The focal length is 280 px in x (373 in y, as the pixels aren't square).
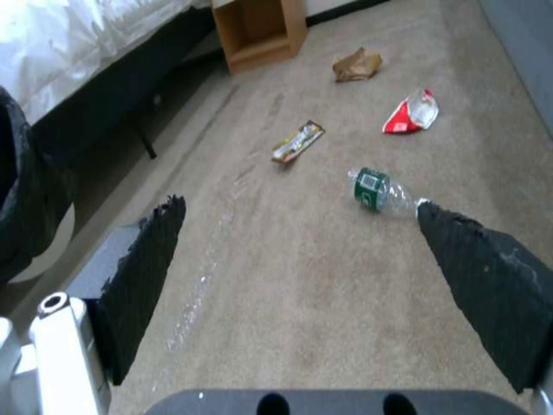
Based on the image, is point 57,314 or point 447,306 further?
point 447,306

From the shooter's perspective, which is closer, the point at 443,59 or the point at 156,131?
the point at 443,59

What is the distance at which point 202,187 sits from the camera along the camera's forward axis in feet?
3.07

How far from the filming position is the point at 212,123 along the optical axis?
125.8 cm

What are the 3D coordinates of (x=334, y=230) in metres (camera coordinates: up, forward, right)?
(-0.038, 0.619, 0.125)

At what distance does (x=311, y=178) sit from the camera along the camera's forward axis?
0.77 metres

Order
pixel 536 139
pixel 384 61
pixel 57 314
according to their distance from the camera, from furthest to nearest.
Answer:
pixel 384 61 > pixel 536 139 > pixel 57 314

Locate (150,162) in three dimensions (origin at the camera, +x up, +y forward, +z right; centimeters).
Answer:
(14.7, 120.8, -55.2)

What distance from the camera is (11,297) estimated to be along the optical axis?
885 millimetres

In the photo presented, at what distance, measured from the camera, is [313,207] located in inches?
27.21

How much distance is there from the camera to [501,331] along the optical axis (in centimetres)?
7.8

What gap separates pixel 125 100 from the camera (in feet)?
3.57

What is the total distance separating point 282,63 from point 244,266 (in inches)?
42.42

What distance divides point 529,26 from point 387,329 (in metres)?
0.68

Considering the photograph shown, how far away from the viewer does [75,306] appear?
2.65 inches

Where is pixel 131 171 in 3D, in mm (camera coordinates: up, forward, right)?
(121, 1224, -646)

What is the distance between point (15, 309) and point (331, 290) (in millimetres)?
951

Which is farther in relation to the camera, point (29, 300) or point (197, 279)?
point (29, 300)

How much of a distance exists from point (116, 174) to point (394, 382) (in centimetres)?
127.6

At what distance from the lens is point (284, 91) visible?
121.9 centimetres

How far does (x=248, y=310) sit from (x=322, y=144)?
1.509 ft

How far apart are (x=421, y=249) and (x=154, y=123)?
1448mm

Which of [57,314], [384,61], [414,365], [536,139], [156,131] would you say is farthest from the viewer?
[156,131]
